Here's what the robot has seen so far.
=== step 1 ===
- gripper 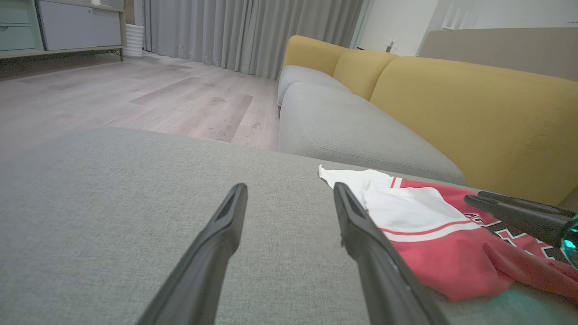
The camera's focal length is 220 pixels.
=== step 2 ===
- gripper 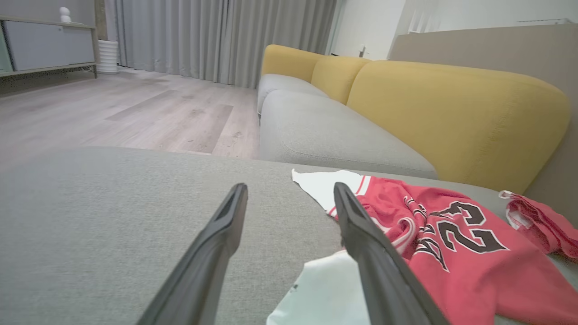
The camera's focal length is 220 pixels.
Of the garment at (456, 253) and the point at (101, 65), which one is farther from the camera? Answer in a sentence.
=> The farther one is the point at (101, 65).
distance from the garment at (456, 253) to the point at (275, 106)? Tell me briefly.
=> Best guess: 0.98 meters.
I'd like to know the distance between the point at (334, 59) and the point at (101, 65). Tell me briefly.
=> Just about 2.51 meters.
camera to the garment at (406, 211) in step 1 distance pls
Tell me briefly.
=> Roughly 0.26 meters.
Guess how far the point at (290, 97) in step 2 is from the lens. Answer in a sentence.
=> The point at (290, 97) in step 2 sits about 1.23 meters away.
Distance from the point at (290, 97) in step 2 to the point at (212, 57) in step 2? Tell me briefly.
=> Roughly 2.56 meters.
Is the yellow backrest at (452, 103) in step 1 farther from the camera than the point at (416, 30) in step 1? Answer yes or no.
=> No.
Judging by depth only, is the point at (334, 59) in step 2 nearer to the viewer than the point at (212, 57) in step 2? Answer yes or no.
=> Yes.
